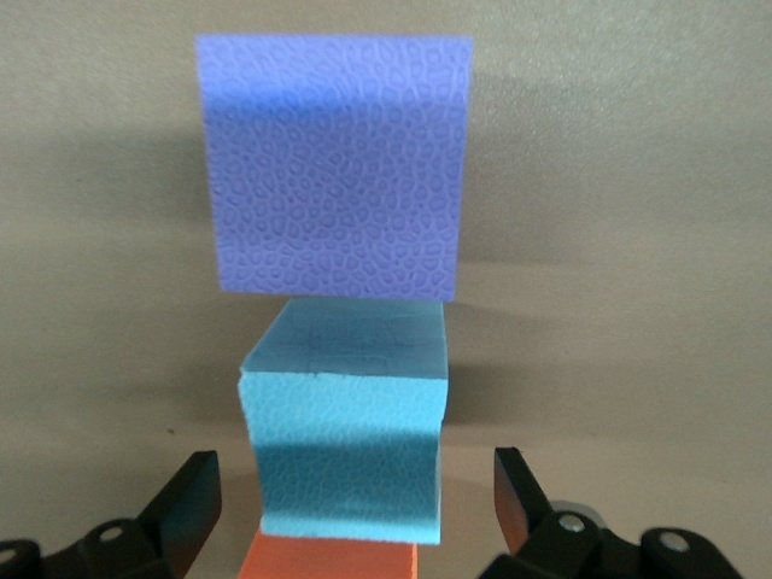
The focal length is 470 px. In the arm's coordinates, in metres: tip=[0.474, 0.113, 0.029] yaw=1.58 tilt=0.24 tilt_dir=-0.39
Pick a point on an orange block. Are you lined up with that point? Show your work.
Orange block: pixel (274, 557)
Spot straight below the gripper: (358, 461)
Offset right in the image ≈ -0.032 m
Offset up in the image ≈ -0.040 m
Image right, in the arm's axes = (cos(yaw), sin(yaw)) = (cos(1.58), sin(1.58)) = (-0.009, 1.000)
Image up, in the arm's axes = (-sin(yaw), cos(yaw)) = (-1.000, -0.009)
Move = offset right × image right + offset up × image up = -0.032 × (-0.009, 1.000) + (-0.040) × (-1.000, -0.009) = (0.040, -0.032) m
Goal = tip + move = (0.474, 0.113) + (0.040, -0.032) = (0.514, 0.081) m
Length of the move = √(0.040² + (-0.032)²) = 0.051 m
Lined up (within 0.02 m)? 0.051 ≥ 0.02, so no
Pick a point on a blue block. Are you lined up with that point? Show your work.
Blue block: pixel (344, 382)
Spot straight below the gripper: (358, 461)
Offset right in the image ≈ 0.002 m
Offset up in the image ≈ 0.049 m
Image right, in the arm's axes = (cos(yaw), sin(yaw)) = (cos(1.58), sin(1.58)) = (-0.009, 1.000)
Image up, in the arm's axes = (-sin(yaw), cos(yaw)) = (-1.000, -0.009)
Move = offset right × image right + offset up × image up = 0.002 × (-0.009, 1.000) + 0.049 × (-1.000, -0.009) = (-0.049, 0.002) m
Goal = tip + move = (0.474, 0.113) + (-0.049, 0.002) = (0.425, 0.115) m
Length of the move = √((-0.049)² + 0.002²) = 0.049 m
Lined up (within 0.02 m)? 0.049 ≥ 0.02, so no
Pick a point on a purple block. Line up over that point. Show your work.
Purple block: pixel (335, 133)
Spot straight below the gripper: (358, 461)
Offset right in the image ≈ 0.001 m
Offset up in the image ≈ 0.109 m
Image right, in the arm's axes = (cos(yaw), sin(yaw)) = (cos(1.58), sin(1.58)) = (-0.009, 1.000)
Image up, in the arm's axes = (-sin(yaw), cos(yaw)) = (-1.000, -0.009)
Move = offset right × image right + offset up × image up = 0.001 × (-0.009, 1.000) + 0.109 × (-1.000, -0.009) = (-0.109, 0.000) m
Goal = tip + move = (0.474, 0.113) + (-0.109, 0.000) = (0.365, 0.113) m
Length of the move = √((-0.109)² + 0.000²) = 0.109 m
Lined up already (within 0.02 m)? 0.109 ≥ 0.02, so no
